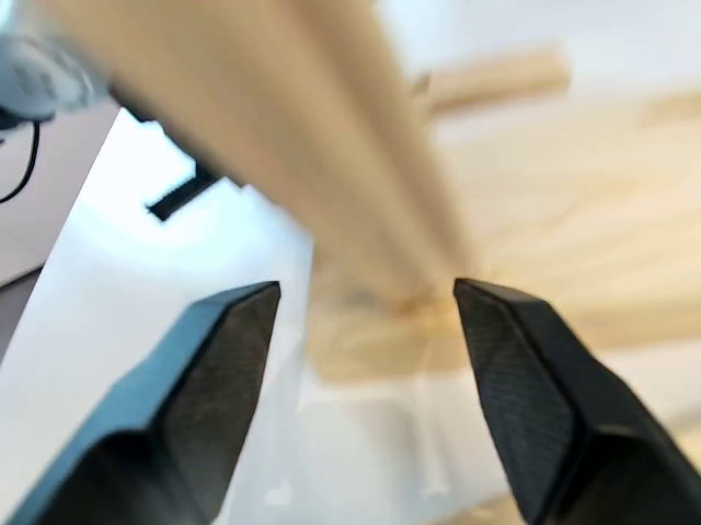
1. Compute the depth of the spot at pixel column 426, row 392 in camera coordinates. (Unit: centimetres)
About 12.0 centimetres
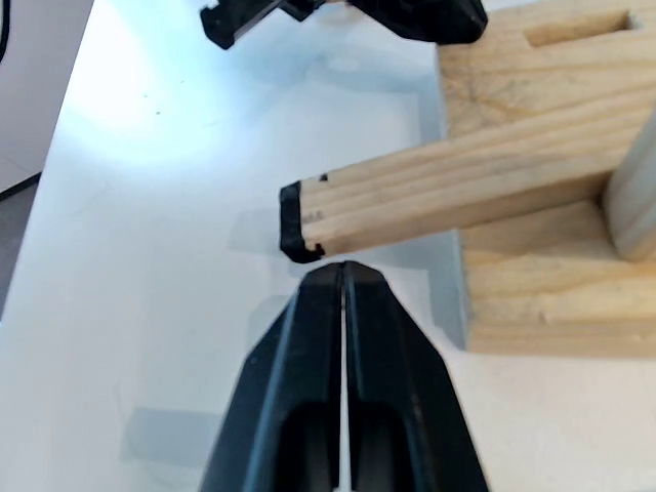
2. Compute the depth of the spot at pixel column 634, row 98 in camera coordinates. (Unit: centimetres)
About 9.0 centimetres
